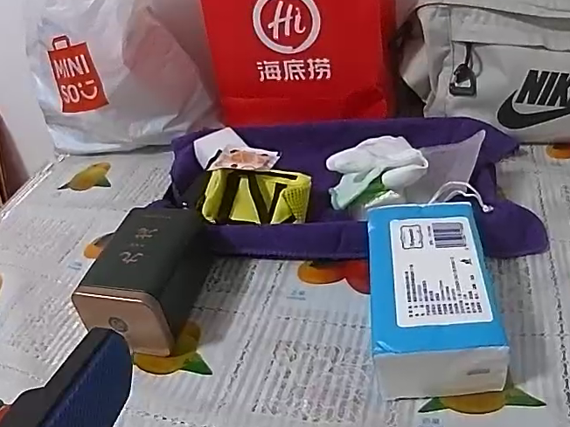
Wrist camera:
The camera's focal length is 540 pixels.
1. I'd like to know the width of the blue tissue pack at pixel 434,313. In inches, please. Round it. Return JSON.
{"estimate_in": 3}
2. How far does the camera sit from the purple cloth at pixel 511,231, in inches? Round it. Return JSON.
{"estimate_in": 19}
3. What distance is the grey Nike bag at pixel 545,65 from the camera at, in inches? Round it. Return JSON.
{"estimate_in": 23}
